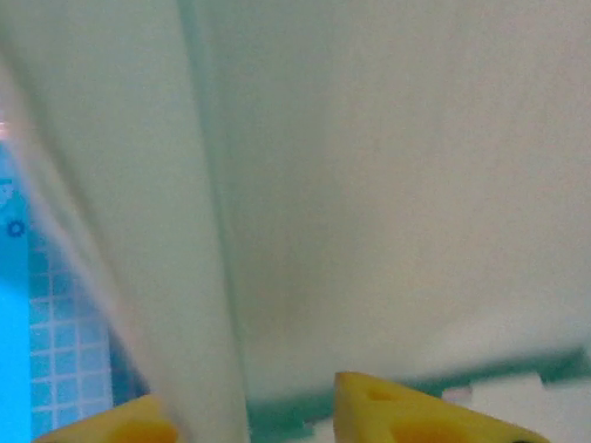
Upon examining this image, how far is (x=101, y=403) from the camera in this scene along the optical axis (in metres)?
0.616

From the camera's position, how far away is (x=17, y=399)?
1.988 ft

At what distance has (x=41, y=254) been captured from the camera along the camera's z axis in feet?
2.175

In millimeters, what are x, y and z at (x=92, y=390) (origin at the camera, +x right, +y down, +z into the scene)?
(-283, 235, 619)

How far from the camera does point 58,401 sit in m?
0.611

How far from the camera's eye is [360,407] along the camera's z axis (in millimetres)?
74

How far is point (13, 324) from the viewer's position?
0.632m

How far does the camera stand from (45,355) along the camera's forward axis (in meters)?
0.625

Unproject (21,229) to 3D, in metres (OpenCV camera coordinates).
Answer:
(-0.413, 0.011, 0.670)

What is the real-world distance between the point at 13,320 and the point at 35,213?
0.160 m

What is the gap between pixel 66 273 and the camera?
659 mm

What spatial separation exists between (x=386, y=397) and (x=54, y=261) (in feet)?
2.273

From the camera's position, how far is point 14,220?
673 mm

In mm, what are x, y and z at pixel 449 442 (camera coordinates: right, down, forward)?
(23, 34, 70)
